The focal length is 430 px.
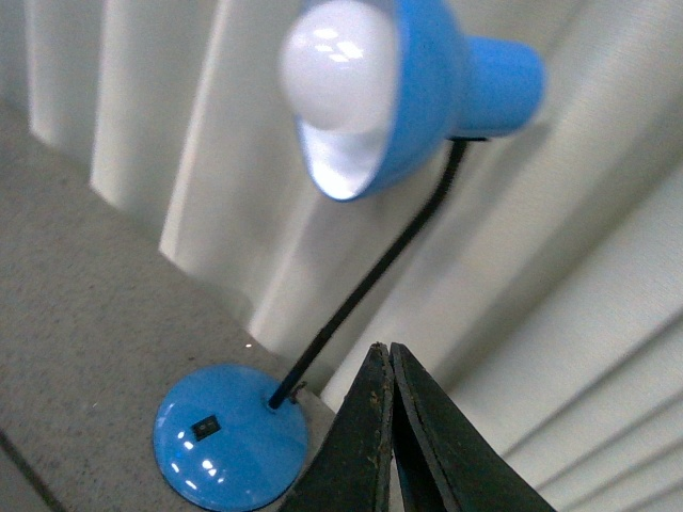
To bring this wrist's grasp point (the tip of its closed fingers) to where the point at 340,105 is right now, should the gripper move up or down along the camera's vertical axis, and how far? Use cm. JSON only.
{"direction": "up", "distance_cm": 9.2}

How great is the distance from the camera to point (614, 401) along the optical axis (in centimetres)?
29.9

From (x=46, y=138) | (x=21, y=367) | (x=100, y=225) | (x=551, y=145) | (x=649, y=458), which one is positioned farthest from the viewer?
(x=46, y=138)

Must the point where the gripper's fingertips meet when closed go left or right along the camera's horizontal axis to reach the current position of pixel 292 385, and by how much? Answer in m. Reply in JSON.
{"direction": "left", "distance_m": 0.052}

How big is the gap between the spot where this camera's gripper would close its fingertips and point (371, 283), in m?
0.211

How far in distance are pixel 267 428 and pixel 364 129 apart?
301 millimetres

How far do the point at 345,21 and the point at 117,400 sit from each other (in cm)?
35.7

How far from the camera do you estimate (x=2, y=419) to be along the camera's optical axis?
0.321m

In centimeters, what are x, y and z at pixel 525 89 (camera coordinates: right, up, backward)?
(9.5, 9.0, -22.0)

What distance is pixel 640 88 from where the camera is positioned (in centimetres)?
24.0

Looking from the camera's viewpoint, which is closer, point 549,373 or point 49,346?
point 549,373

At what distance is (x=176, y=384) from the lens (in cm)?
39.9

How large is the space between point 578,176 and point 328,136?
0.175 metres

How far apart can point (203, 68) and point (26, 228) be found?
27.8cm

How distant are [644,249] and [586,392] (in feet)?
0.377

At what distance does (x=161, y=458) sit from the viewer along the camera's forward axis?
1.124 ft

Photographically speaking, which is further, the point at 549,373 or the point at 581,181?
the point at 549,373

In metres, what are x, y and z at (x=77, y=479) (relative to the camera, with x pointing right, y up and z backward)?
(-0.197, -0.163, -0.313)

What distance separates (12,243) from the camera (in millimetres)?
450

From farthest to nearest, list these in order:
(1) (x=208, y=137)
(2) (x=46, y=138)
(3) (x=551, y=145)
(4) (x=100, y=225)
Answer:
(2) (x=46, y=138) → (4) (x=100, y=225) → (1) (x=208, y=137) → (3) (x=551, y=145)

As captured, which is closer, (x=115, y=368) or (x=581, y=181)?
(x=581, y=181)

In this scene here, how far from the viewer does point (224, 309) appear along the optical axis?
0.522 meters

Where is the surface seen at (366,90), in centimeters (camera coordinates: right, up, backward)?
(1.0, 7.2, -17.8)

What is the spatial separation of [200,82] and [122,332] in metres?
0.259

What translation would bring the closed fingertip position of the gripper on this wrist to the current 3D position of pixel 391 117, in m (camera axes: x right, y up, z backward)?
(0.013, 0.082, -0.077)

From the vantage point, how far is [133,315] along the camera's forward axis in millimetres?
448

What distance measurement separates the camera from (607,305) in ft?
0.929
